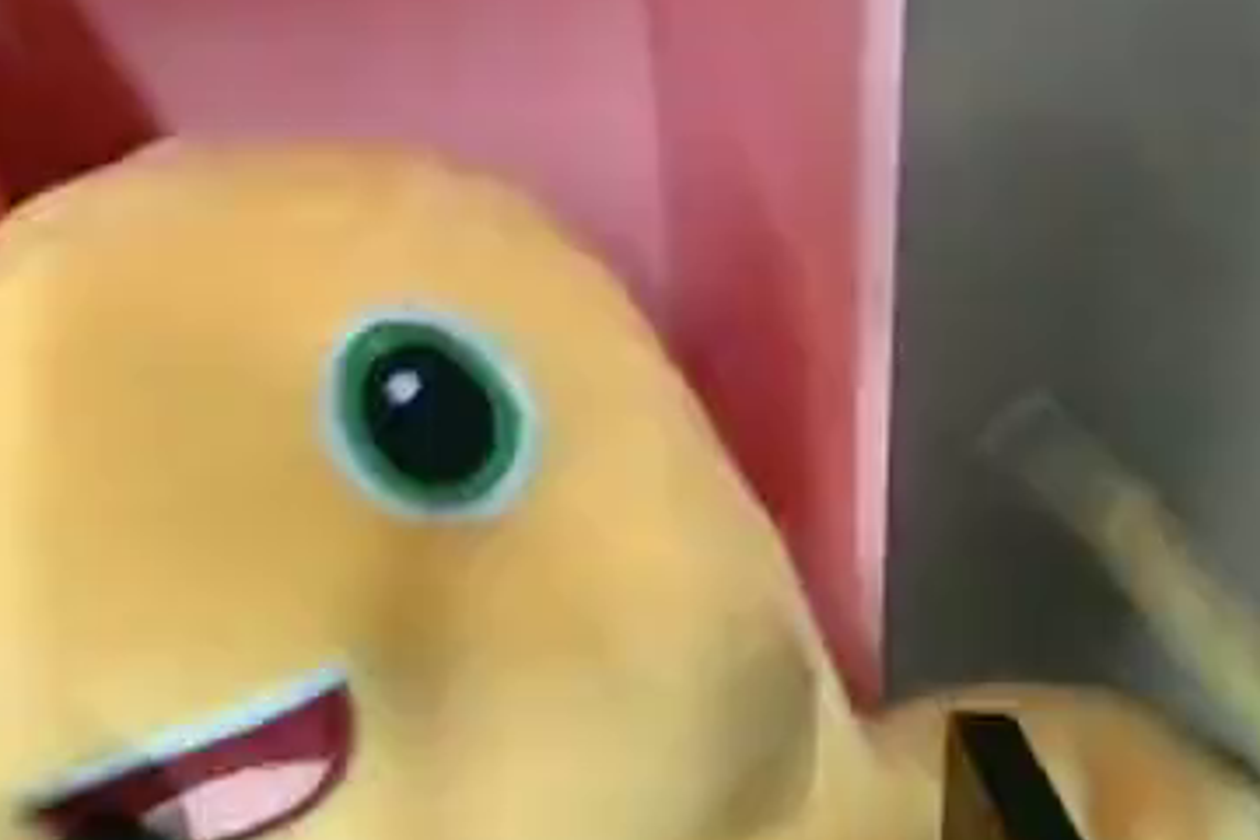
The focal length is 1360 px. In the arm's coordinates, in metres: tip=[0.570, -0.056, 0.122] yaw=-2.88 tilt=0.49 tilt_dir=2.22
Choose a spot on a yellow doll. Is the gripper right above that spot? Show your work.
Yellow doll: pixel (316, 593)
Where the gripper would land: (560, 736)
Error right in the picture: about -0.022 m
Error up in the picture: about 0.038 m
Picture right, in the arm's axes = (cos(yaw), sin(yaw)) = (cos(-2.88), sin(-2.88)) = (-0.966, -0.259)
Picture up, in the arm's axes = (-sin(yaw), cos(yaw)) = (0.259, -0.966)
Move = error right * picture right + error up * picture up = -0.022 * (-0.966, -0.259) + 0.038 * (0.259, -0.966) = (0.031, -0.031) m
New position = tip + move = (0.570, -0.056) + (0.031, -0.031) = (0.601, -0.087) m
Distance to move = sqrt(0.031^2 + (-0.031)^2) = 0.044 m
Lined up (within 0.02 m)? 0.044 >= 0.02, so no
